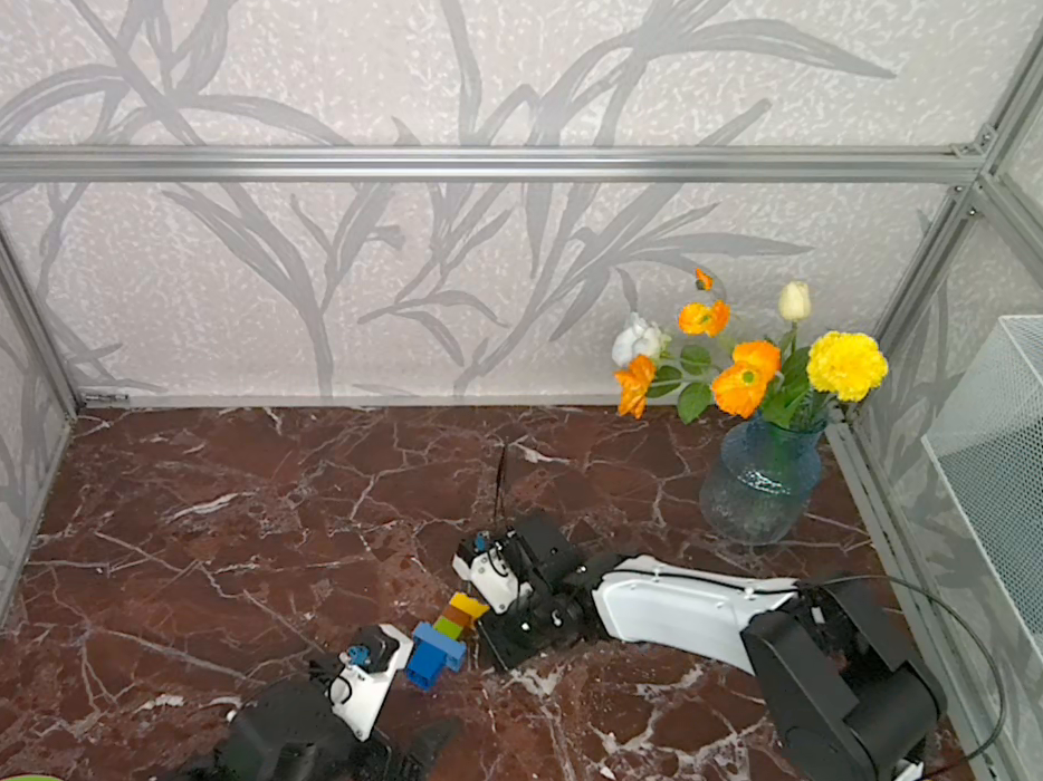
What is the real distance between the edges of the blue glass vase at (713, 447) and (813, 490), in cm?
12.5
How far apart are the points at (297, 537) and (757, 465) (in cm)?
58.5
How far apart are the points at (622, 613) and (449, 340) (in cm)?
60.8
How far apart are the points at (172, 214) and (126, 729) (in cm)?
62.1
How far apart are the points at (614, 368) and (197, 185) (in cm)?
55.0
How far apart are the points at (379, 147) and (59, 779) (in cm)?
78.9
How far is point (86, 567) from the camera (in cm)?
105.1
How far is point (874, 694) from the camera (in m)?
0.53
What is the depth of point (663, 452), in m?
1.18
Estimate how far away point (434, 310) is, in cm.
115.4
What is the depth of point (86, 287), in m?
1.11
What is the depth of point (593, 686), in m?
0.94
